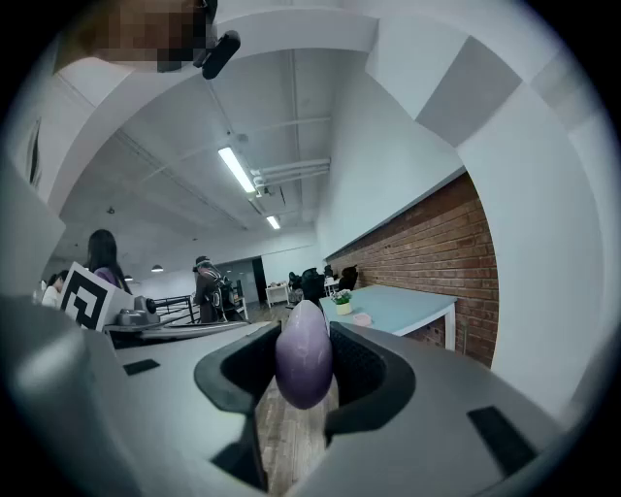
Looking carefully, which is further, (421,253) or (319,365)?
(421,253)

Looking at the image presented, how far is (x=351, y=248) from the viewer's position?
261.9cm

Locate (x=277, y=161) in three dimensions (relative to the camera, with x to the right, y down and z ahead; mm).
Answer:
(-589, -1652, 2462)

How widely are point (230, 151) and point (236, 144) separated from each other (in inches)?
5.33

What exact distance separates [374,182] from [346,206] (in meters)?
0.81

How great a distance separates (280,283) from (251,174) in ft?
12.35

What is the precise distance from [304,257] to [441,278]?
458.5cm

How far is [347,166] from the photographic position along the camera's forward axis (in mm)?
1637

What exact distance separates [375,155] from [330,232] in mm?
2369

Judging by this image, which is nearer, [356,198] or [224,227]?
[356,198]

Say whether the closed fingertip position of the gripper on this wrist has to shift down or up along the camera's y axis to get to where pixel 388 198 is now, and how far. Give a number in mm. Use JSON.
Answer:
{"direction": "up", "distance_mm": 465}

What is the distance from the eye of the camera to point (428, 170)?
615 mm

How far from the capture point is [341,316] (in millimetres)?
1001

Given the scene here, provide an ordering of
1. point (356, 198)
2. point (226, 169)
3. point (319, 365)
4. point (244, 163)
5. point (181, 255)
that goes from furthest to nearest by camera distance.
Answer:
point (181, 255), point (226, 169), point (244, 163), point (356, 198), point (319, 365)

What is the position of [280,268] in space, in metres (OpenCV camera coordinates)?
(-0.989, 0.666, 5.149)

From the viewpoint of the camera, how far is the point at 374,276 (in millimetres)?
1909

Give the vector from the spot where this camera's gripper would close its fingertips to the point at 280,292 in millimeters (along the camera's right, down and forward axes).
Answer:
(-980, 1481, 4956)

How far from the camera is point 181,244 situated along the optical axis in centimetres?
431.1

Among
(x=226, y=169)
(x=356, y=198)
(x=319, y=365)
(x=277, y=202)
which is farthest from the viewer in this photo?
(x=277, y=202)

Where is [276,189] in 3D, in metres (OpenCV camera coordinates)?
(-0.686, -1.270, 2.921)

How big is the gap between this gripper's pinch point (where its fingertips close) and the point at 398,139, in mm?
1171

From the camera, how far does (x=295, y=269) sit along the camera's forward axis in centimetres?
519.1

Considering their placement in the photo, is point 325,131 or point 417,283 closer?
point 417,283

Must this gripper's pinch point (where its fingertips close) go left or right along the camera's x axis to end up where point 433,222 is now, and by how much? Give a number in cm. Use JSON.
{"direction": "right", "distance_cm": 85.0}

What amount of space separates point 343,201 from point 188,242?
547.2cm

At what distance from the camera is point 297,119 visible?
159.9 centimetres

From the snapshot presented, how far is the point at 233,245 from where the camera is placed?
16.332 ft
